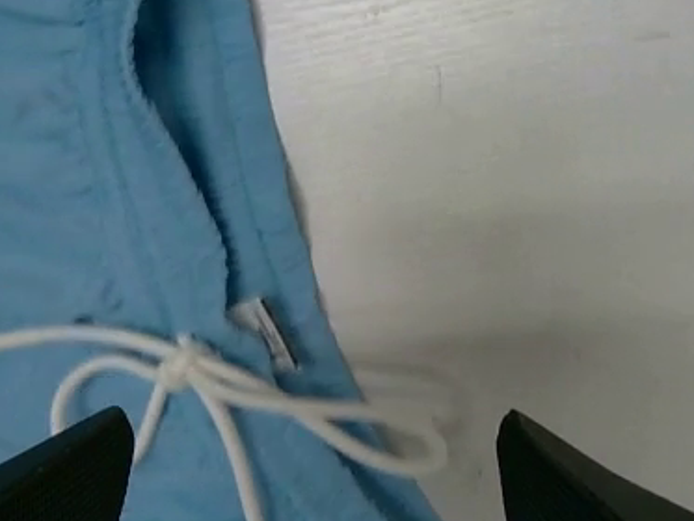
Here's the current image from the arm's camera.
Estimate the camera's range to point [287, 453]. 10.7 inches.
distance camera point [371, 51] 10.2 inches.
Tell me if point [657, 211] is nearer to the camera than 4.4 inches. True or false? False.
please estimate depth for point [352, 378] 10.9 inches.
